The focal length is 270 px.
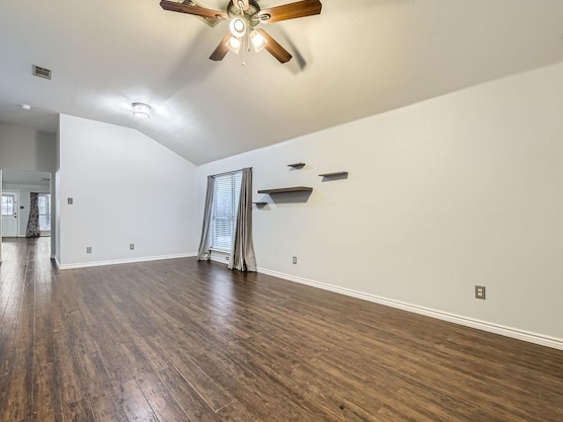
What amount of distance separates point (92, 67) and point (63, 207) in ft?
9.57

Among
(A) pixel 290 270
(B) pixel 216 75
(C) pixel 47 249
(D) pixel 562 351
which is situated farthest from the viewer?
(C) pixel 47 249

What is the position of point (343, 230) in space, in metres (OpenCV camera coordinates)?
(0.86, 0.26, 3.72)

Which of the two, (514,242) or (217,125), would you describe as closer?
(514,242)

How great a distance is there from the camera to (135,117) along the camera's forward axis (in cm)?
520

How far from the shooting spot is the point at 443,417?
1.45 metres

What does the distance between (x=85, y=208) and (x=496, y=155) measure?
652 cm

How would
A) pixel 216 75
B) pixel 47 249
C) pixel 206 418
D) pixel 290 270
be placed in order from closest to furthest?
pixel 206 418 < pixel 216 75 < pixel 290 270 < pixel 47 249

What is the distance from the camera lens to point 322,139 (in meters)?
4.03

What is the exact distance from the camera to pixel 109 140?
18.3 feet

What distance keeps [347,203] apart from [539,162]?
6.25 feet

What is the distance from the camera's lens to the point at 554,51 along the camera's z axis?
2.19 meters

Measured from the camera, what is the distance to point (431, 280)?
2914mm

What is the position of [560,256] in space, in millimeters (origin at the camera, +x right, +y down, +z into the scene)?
(2317, 377, 2255)

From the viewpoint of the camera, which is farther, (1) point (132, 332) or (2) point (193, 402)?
(1) point (132, 332)

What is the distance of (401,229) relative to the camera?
3.16 metres

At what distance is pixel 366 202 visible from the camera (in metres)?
3.48

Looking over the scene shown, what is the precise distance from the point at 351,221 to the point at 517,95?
2046 millimetres

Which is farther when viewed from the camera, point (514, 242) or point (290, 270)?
point (290, 270)

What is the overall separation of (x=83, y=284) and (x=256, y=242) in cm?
279

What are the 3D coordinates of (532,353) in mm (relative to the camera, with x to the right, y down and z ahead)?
(1998, 1137, 2159)

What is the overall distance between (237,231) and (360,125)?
9.89 feet

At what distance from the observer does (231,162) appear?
5.82 m
